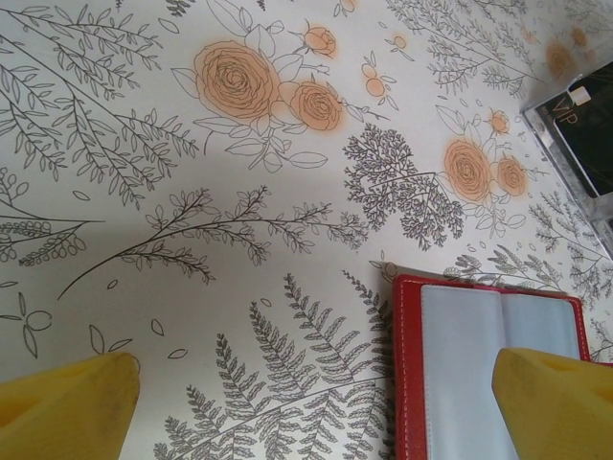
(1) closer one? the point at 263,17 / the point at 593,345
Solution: The point at 263,17 is closest.
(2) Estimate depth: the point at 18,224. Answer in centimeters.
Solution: Roughly 12.3 centimeters.
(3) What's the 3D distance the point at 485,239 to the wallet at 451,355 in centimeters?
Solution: Close to 8.0 centimeters.
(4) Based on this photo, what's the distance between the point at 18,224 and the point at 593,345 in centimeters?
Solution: Straight line: 32.7 centimeters.
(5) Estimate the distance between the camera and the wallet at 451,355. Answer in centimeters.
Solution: The camera is 18.0 centimeters from the wallet at 451,355.
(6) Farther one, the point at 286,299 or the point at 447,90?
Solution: I'd go with the point at 447,90.
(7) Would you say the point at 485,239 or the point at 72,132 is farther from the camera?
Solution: The point at 485,239 is deeper.
